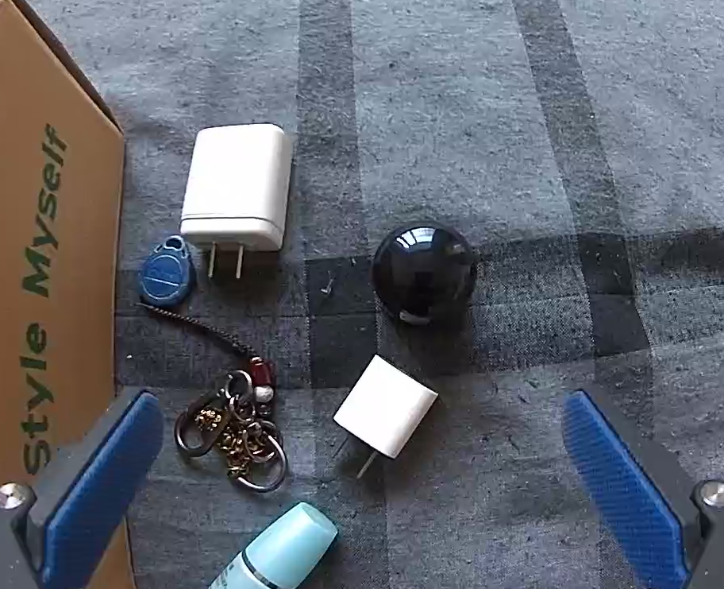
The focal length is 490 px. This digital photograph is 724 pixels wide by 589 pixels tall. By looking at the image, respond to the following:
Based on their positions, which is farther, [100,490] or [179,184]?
[179,184]

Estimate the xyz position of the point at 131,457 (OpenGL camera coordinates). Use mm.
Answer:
(-50, -36, -94)

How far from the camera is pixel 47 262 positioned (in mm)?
151

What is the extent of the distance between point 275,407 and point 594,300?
13.9 cm

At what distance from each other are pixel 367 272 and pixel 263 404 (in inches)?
2.73

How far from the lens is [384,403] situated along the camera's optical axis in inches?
6.72

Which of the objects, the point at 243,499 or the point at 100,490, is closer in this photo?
the point at 100,490

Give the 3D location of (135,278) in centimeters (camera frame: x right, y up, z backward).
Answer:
(-10.3, 0.6, -20.5)

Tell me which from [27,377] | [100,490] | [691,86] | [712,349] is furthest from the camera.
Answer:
[691,86]

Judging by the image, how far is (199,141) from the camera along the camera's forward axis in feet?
0.651

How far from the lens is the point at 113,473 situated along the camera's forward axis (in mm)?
86

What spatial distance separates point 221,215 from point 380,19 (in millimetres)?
133

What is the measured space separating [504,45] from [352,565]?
0.249 meters

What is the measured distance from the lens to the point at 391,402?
0.170m

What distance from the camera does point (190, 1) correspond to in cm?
23.6

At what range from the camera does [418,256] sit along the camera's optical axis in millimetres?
165

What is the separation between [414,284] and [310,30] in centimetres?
15.2

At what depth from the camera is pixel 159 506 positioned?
0.611 feet

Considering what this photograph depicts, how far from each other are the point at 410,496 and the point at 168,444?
0.338 ft

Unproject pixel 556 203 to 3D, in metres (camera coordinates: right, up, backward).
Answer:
(0.084, 0.038, -0.197)

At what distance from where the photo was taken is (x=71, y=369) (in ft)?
0.531

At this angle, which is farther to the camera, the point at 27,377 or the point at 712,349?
the point at 712,349

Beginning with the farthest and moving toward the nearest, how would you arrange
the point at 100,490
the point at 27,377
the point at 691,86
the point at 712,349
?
the point at 691,86 → the point at 712,349 → the point at 27,377 → the point at 100,490
